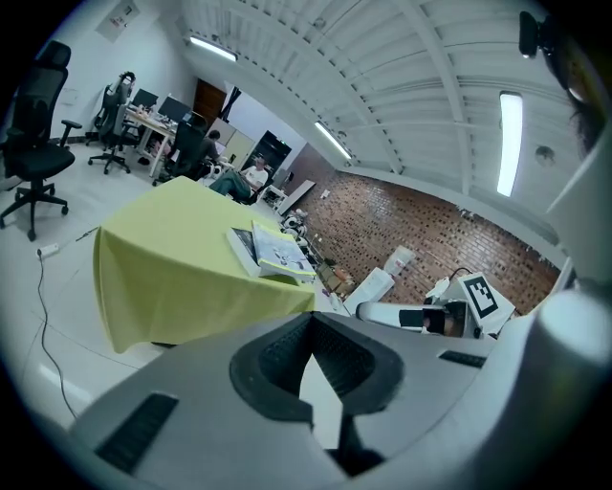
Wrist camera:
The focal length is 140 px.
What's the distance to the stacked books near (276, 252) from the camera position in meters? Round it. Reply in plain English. 0.4 m from the camera.
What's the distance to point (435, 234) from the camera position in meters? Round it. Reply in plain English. 1.9 m from the camera.
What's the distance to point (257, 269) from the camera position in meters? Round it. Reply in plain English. 0.4 m from the camera.
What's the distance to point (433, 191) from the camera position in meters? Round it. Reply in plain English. 2.1 m from the camera.
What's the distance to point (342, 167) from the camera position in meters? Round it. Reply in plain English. 4.4 m from the camera.
